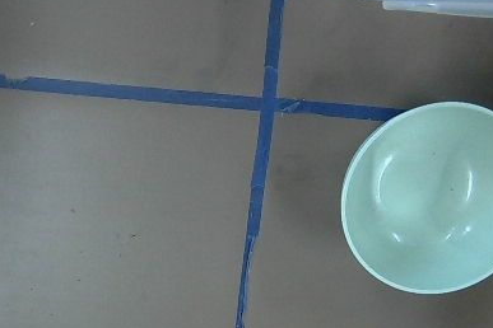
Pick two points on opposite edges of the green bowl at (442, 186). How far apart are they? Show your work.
True size: about 13.3 cm
Opposite edges: (440, 103), (440, 293)
Apparent size = 293 - 103 = 190 px
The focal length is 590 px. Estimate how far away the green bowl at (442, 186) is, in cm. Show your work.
Distance from the camera = focal length * true size / apparent size = 590 * 13.3 / 190 = 41.3 cm
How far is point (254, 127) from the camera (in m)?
0.443
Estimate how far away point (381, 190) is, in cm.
45.1
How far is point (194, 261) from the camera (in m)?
0.474
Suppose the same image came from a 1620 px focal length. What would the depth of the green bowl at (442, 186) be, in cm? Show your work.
Distance from the camera = focal length * true size / apparent size = 1620 * 13.3 / 190 = 113.4 cm
